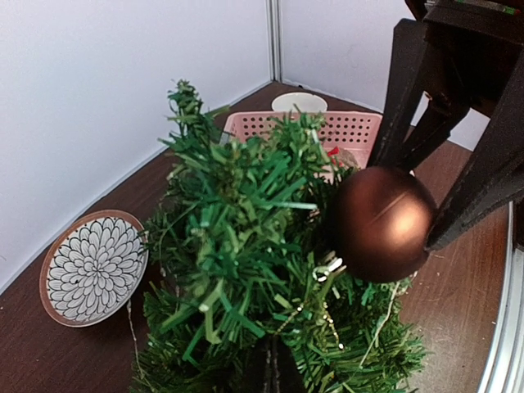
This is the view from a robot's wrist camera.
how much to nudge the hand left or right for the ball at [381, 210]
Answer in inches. right 1.5 in
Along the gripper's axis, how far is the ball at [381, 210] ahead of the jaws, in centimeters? about 2.0 cm
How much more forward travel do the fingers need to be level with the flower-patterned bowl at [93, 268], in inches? about 9.1 in
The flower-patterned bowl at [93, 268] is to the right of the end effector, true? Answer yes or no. no
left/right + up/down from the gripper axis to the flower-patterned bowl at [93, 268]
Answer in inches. left 11.2 in / down 6.2 in
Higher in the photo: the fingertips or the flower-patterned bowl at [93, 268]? the flower-patterned bowl at [93, 268]
